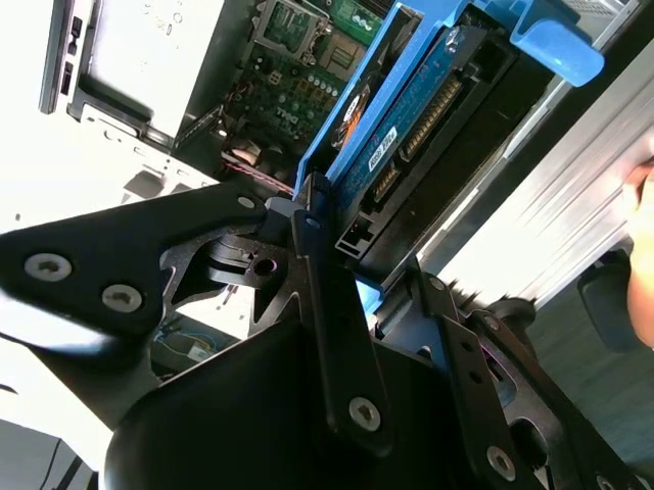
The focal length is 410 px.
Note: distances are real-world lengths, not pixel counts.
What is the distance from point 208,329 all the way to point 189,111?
1.599 m

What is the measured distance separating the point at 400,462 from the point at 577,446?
46 millimetres

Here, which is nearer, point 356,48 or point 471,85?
point 471,85

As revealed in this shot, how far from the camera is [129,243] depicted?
3.09 inches

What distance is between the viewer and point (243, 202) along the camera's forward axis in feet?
0.361

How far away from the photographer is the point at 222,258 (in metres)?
0.106

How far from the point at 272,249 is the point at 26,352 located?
0.199 feet

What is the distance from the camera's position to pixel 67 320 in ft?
0.200

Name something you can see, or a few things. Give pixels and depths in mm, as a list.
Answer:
- disk (409, 112): 119 mm

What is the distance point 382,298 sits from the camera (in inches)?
5.20

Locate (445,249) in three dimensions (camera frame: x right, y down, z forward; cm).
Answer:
(10.5, 0.6, 35.4)

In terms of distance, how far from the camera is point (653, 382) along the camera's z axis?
1896mm

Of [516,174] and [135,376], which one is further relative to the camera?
[516,174]

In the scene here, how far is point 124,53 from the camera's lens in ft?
0.983

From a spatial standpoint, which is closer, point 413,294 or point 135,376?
point 135,376

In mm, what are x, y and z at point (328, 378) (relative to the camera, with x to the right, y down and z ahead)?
(1, 23, 69)

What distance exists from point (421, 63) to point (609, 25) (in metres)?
0.228

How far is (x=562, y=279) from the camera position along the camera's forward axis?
573 millimetres
